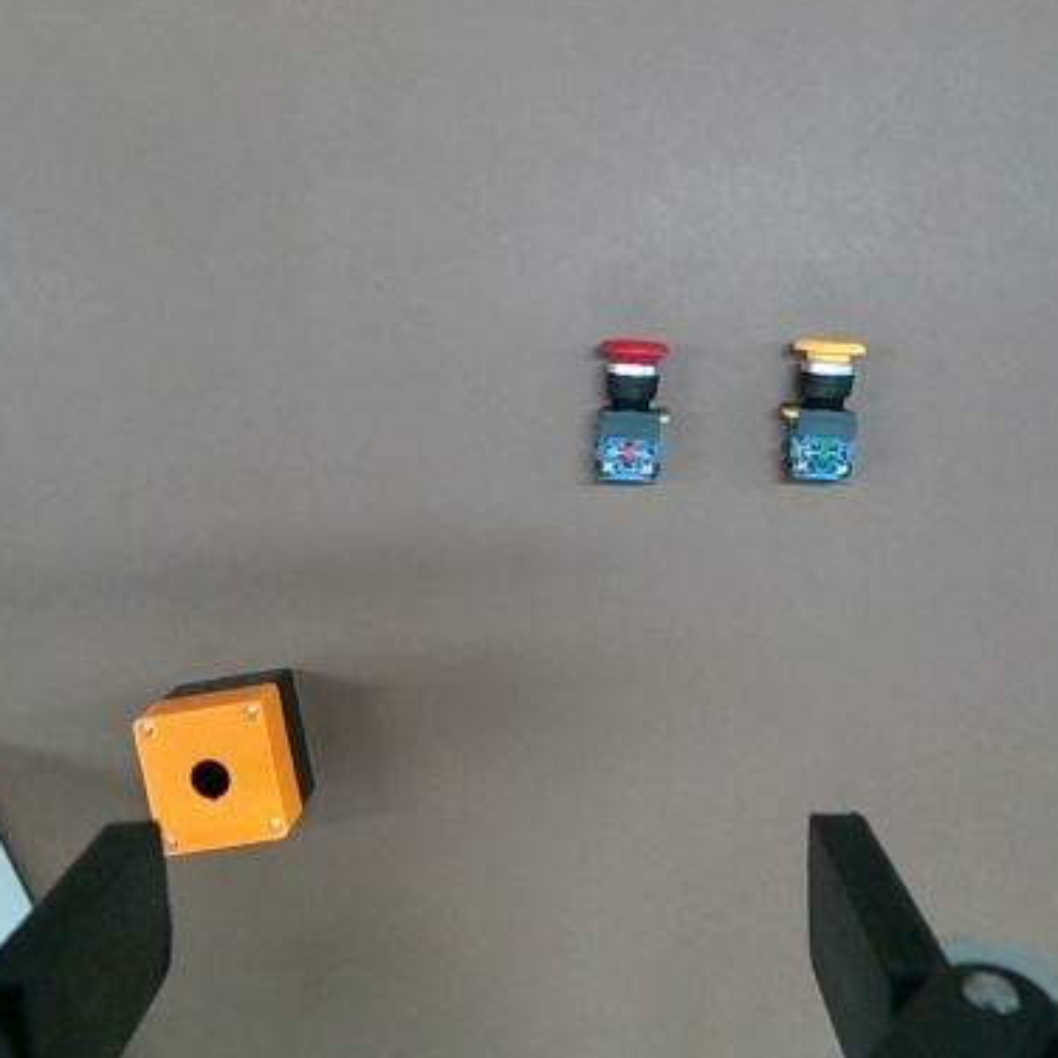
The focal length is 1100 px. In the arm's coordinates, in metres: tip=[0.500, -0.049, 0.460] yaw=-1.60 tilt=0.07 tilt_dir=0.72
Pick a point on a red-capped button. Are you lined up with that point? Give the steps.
Red-capped button: pixel (624, 351)
Spot straight below the gripper: (573, 491)
Gap right in the picture ≈ 0.031 m
Gap up in the picture ≈ 0.079 m
Picture right, in the arm's axes = (cos(yaw), sin(yaw)) = (cos(-1.60), sin(-1.60)) = (-0.029, -1.000)
Picture up, in the arm's axes = (-sin(yaw), cos(yaw)) = (1.000, -0.029)
Move = gap right × picture right + gap up × picture up = 0.031 × (-0.029, -1.000) + 0.079 × (1.000, -0.029) = (0.078, -0.033) m
New position = tip + move = (0.500, -0.049) + (0.078, -0.033) = (0.578, -0.082) m
Length of the move = √(0.078² + (-0.033)²) = 0.085 m
Lined up (within 0.02 m)? 0.085 ≥ 0.02, so no
